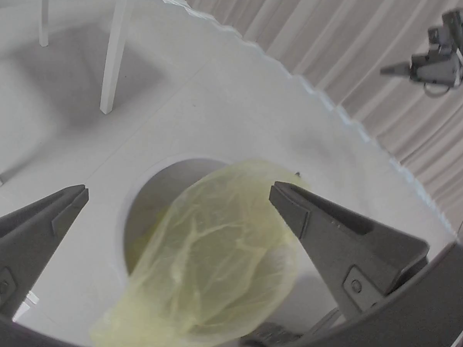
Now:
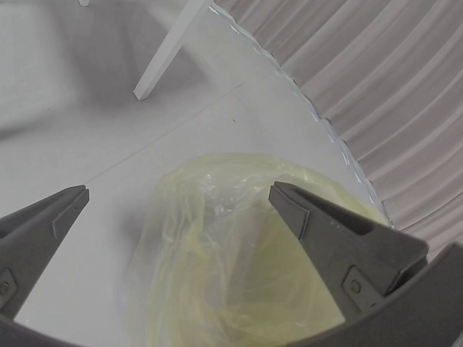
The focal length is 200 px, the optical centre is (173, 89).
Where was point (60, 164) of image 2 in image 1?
[59, 178]
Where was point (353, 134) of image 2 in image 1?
[330, 80]
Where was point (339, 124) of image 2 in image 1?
[313, 75]
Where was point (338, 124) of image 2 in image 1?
[312, 75]
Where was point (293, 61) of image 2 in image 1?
[254, 27]
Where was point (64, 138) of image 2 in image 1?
[57, 160]
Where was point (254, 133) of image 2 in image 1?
[216, 110]
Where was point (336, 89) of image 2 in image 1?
[300, 43]
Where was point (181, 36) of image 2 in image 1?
[115, 62]
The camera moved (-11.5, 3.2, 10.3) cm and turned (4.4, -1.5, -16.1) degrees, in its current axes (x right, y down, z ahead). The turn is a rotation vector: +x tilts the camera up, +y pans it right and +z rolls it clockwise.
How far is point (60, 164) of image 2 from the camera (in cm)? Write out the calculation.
In image 1: (59, 178)
Lens distortion: too large to triangulate
Depth ≈ 27.4 cm
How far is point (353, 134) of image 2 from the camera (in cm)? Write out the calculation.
In image 1: (330, 80)
Lens distortion: too large to triangulate
Depth ≈ 98.2 cm
